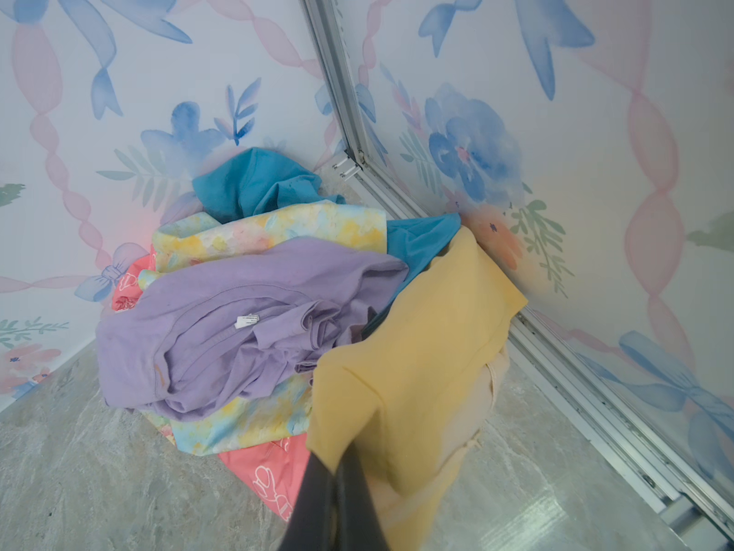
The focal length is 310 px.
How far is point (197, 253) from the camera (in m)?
0.447
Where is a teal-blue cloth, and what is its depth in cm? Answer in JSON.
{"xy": [260, 182], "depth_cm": 54.1}
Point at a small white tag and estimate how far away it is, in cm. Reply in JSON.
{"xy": [245, 320], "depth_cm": 38.5}
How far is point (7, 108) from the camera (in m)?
0.358
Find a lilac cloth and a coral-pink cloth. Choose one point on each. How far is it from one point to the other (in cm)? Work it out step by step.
Lilac cloth: at (175, 354), depth ≈ 36.9 cm
Coral-pink cloth: at (269, 465), depth ≈ 37.7 cm
Difference across the image ≈ 17.1 cm
Depth difference = 37.7 − 36.9 = 0.8 cm
Total distance = √(difference across the image² + depth difference²) = √(17.1² + 0.8²) = 17.1 cm
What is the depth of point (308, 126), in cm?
57.1
